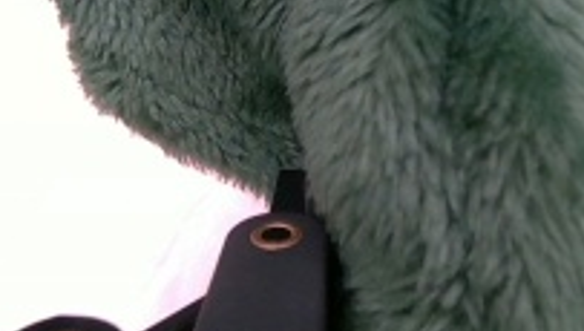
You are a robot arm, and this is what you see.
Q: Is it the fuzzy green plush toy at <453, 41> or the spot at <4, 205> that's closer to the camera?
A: The fuzzy green plush toy at <453, 41>
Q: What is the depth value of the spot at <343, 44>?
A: Approx. 7.2 cm
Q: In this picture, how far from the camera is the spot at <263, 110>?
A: Approx. 9.2 cm
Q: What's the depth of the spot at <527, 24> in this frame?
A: Approx. 6.4 cm
